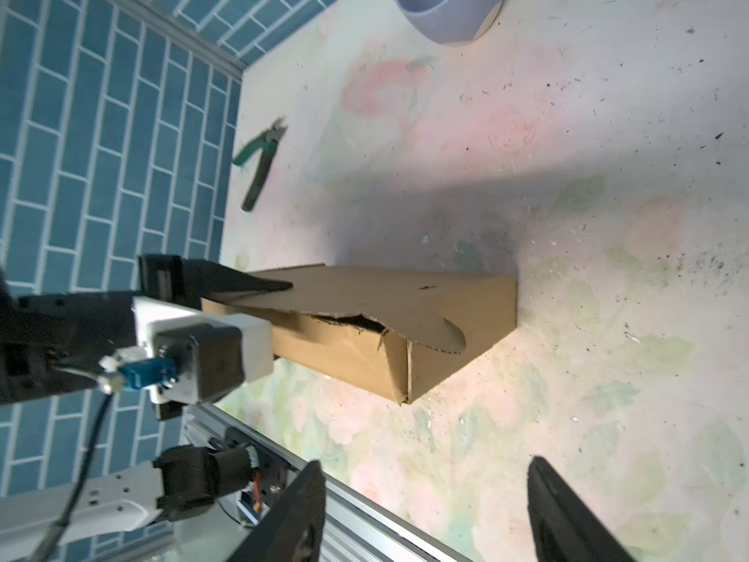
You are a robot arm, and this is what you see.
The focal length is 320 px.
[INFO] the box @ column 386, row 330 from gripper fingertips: 7.7 centimeters
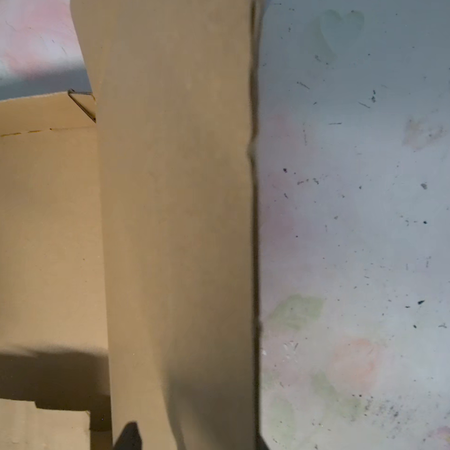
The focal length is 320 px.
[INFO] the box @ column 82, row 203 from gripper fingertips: 23.8 centimeters
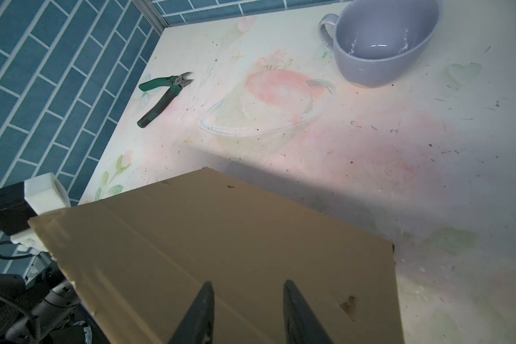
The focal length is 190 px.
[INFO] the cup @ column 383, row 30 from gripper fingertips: 40.1 centimeters
